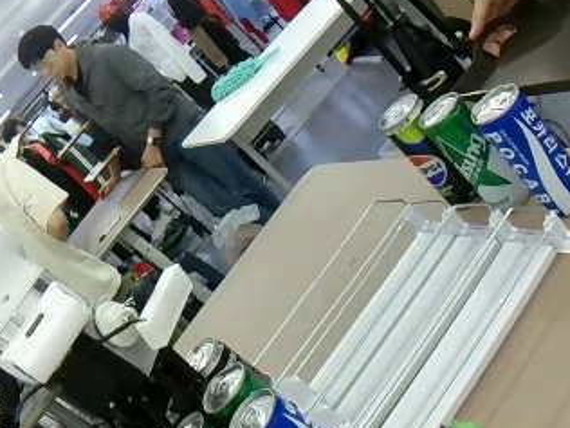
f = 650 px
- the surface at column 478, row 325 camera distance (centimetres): 56.9
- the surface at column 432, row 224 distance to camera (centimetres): 74.0
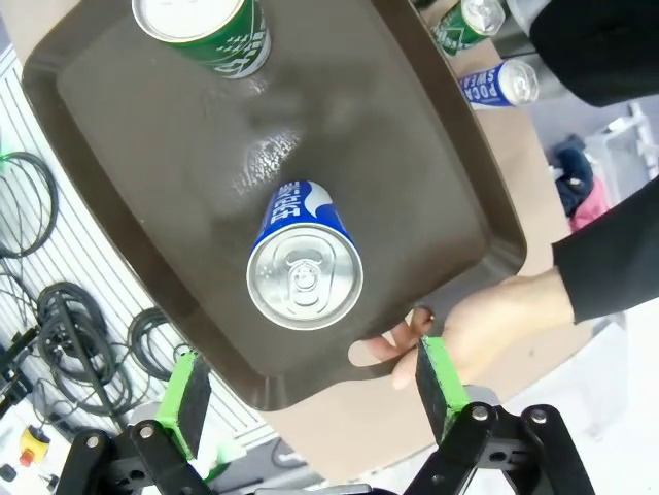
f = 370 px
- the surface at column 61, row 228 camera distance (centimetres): 60.2
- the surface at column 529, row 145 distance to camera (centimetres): 47.9
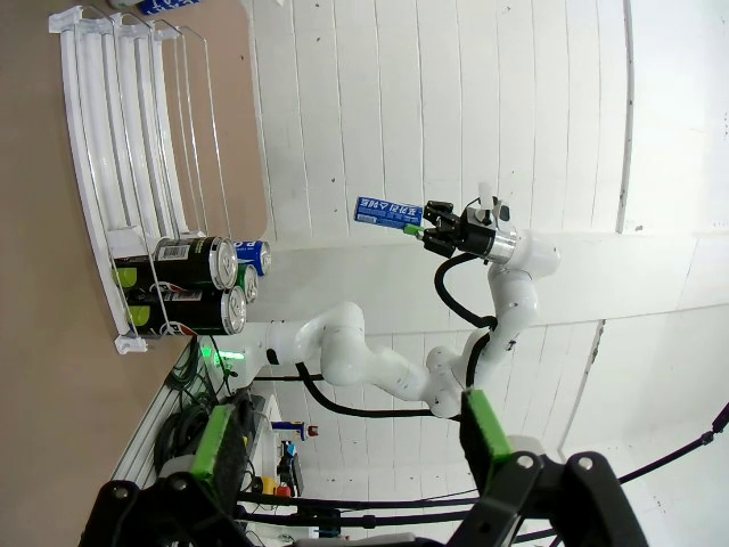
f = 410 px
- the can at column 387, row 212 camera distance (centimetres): 79.8
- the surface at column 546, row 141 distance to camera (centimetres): 187.2
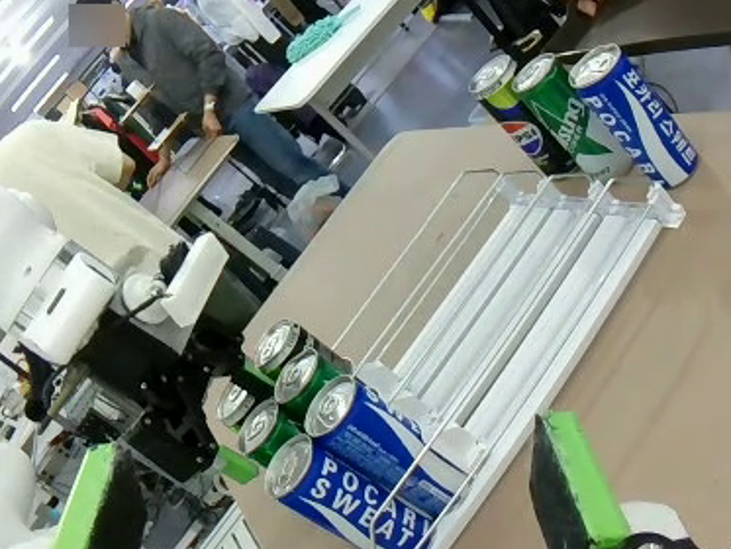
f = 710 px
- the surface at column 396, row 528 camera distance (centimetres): 51.0
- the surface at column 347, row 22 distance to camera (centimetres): 232.0
